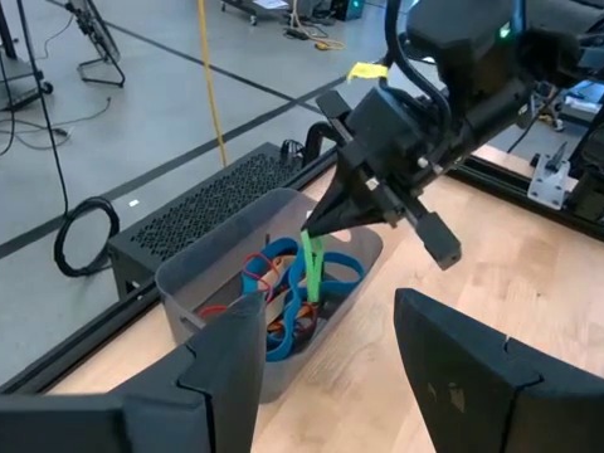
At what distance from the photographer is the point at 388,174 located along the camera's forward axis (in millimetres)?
308

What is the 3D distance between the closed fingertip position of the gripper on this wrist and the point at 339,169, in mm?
244

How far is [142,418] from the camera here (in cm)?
3.8

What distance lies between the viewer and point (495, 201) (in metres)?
0.66

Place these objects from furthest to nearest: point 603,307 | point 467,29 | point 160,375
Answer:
point 603,307, point 467,29, point 160,375

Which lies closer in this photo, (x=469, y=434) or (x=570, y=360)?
(x=469, y=434)

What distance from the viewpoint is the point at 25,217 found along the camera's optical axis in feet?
5.36

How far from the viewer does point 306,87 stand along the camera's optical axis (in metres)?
3.14

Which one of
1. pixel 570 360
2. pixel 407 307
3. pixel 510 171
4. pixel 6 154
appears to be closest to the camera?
pixel 407 307

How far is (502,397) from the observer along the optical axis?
0.06 metres

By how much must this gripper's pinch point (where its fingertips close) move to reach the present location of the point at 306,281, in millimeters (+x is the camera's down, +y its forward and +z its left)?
(34, 296, 3)

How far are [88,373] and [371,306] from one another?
0.28 meters

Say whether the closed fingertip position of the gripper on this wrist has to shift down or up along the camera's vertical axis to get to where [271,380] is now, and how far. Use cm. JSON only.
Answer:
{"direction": "down", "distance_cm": 10.1}

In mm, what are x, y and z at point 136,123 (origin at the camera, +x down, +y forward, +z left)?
(-598, 2348, 967)

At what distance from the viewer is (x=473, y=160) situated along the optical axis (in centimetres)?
71.4

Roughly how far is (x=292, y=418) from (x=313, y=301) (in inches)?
4.46

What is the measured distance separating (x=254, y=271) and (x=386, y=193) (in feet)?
0.59

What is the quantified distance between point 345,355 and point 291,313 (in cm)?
6.8

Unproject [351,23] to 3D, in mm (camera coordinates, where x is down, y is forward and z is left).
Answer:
(-2382, 4796, -579)

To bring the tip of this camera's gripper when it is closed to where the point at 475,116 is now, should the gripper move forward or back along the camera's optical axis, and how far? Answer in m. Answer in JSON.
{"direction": "forward", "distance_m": 0.191}

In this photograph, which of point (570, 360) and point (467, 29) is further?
point (570, 360)

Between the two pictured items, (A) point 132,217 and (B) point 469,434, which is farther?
(A) point 132,217

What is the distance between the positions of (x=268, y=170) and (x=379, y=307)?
72.0 centimetres

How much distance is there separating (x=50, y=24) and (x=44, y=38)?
0.34m

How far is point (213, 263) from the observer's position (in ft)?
1.33

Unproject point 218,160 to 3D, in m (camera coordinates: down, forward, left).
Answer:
(-0.354, 2.181, 0.451)

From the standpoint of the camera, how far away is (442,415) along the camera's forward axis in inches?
3.16
